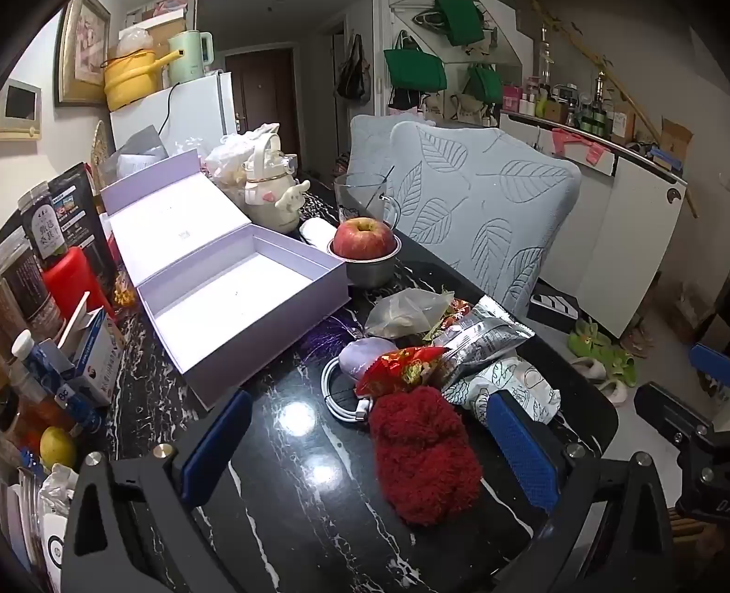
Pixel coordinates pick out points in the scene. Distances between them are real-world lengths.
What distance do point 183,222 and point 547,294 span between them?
1604 millimetres

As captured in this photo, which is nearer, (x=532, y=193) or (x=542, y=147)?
(x=532, y=193)

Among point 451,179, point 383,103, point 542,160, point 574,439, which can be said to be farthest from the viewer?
point 383,103

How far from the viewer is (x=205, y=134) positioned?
2.775 feet

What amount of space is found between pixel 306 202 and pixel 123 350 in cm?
52.7

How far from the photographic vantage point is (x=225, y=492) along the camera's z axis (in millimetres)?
176

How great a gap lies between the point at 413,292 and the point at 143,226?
0.46 meters

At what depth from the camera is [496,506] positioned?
16.3 centimetres

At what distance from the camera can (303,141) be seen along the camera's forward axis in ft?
11.50

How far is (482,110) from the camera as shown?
1.96 meters

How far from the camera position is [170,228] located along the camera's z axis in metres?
0.39

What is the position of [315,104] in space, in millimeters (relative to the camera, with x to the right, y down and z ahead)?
(-607, -2387, 2911)

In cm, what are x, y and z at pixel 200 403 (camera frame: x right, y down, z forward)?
(-17.1, 10.9, 24.5)

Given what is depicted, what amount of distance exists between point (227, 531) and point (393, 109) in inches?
86.54

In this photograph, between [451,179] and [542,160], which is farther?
[451,179]

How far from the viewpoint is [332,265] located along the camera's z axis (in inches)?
13.88

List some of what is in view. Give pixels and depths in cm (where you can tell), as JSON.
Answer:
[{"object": "white cable", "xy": [342, 402]}, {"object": "red fluffy sock", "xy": [423, 452], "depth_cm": 16.6}, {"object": "open lilac box", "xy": [233, 295], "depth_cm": 37.9}, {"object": "black marble table", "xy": [284, 480], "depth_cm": 19.1}]

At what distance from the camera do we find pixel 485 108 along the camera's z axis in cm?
195.4
